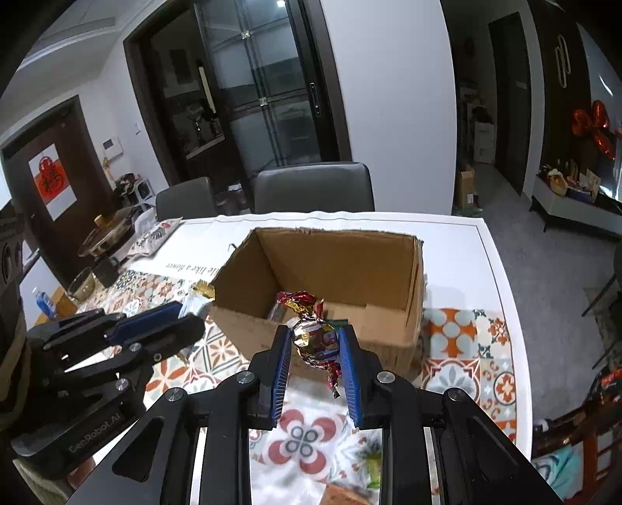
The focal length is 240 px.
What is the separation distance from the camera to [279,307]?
0.388 m

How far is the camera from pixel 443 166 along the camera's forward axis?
3.558 feet

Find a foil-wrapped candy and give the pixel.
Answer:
(315, 340)

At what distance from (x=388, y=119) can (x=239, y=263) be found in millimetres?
1127

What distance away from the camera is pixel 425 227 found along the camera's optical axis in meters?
0.513

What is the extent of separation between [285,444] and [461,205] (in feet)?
4.795

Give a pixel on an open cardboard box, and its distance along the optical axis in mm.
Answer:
(393, 272), 307 mm

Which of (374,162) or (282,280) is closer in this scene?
(282,280)

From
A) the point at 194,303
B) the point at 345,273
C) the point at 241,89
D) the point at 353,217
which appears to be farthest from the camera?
the point at 241,89

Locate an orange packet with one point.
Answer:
(345, 495)

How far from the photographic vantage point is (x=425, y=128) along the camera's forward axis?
97.6 cm

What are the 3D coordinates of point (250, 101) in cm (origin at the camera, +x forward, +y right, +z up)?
(120.8, -40.7, 105.2)

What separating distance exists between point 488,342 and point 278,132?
1511 millimetres

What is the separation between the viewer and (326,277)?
1.175 ft

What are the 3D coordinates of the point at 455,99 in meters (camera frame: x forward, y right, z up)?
(0.807, 0.689, 0.826)

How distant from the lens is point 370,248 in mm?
293

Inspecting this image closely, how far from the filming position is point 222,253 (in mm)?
592

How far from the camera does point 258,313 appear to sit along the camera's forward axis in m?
0.365

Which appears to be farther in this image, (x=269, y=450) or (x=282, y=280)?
(x=282, y=280)

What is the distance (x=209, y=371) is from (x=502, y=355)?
462mm

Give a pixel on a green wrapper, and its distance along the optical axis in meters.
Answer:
(369, 462), 0.209 meters
